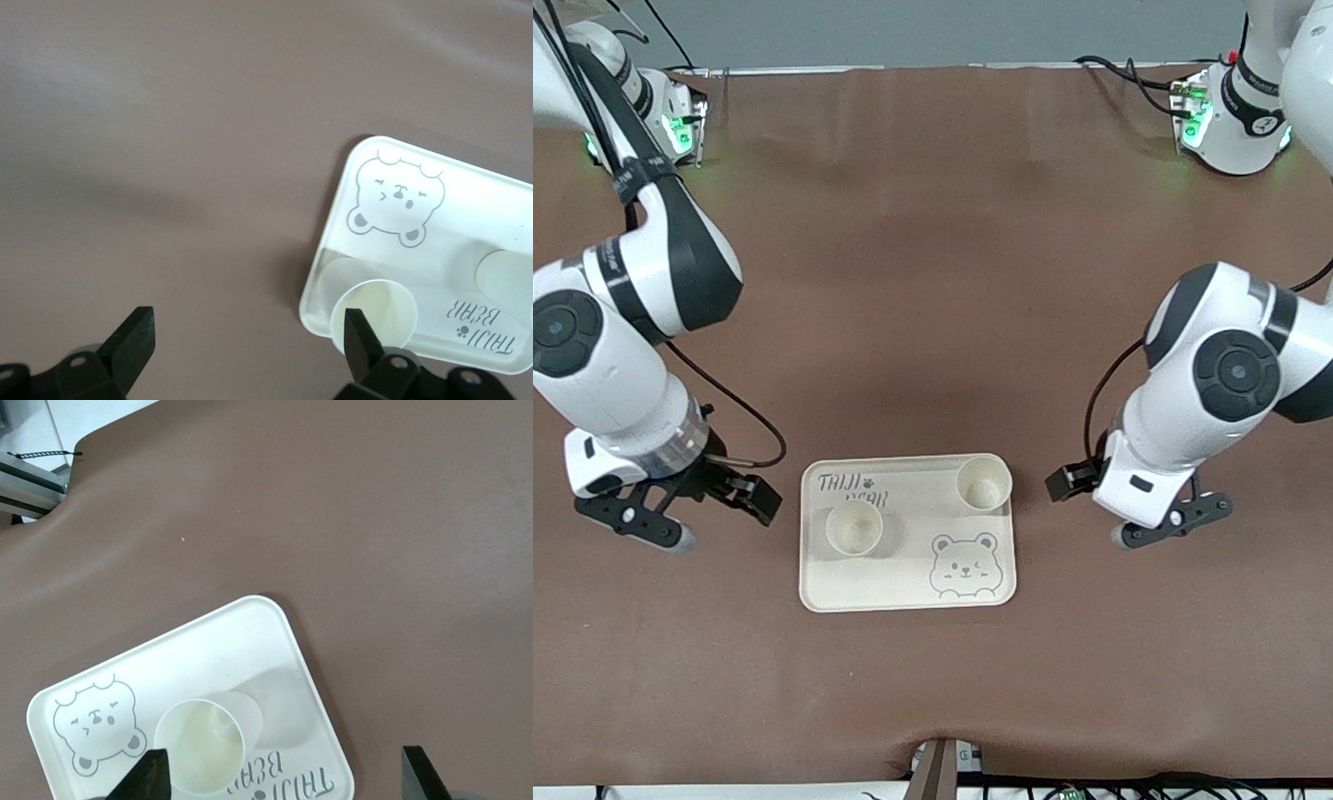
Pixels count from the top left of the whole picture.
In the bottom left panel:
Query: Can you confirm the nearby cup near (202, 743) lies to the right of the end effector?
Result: No
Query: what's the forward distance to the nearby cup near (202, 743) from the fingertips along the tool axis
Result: ~0.21 m
